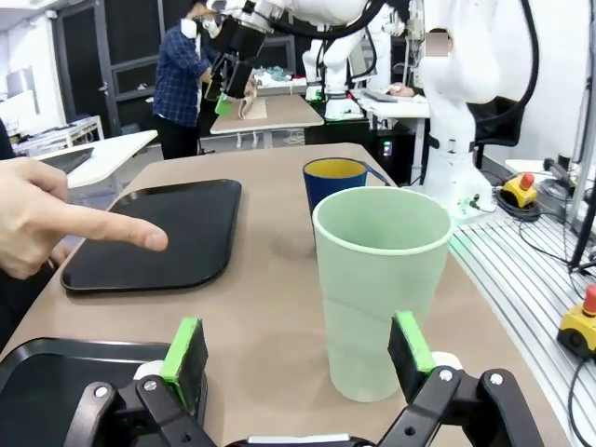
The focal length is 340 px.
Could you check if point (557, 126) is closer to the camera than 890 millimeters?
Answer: No.
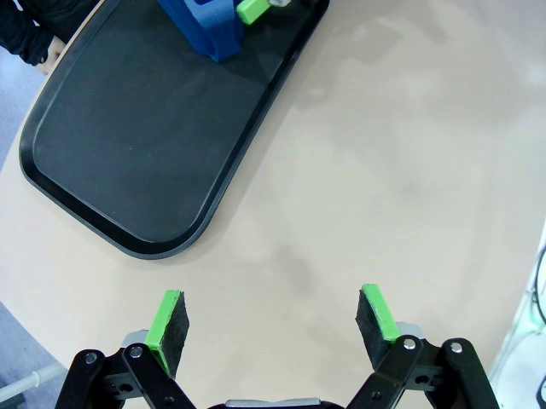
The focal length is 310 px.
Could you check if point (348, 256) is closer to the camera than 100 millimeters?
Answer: No.
